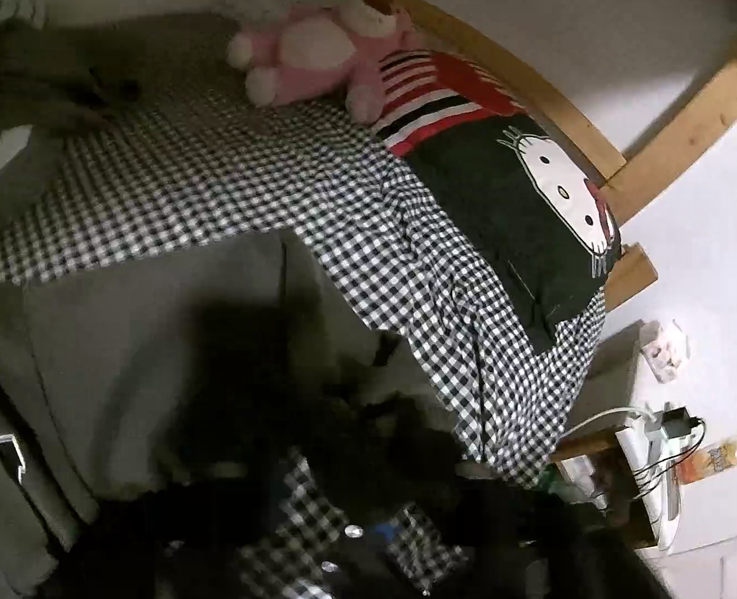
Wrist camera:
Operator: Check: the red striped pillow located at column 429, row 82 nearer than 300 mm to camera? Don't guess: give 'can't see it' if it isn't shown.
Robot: no
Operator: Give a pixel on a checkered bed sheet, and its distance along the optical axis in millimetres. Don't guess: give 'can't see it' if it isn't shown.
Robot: column 225, row 180, 317 mm
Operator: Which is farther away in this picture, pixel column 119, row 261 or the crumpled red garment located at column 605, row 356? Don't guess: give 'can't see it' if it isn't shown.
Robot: can't see it
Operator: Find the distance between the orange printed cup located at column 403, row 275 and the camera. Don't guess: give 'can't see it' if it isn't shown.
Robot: can't see it
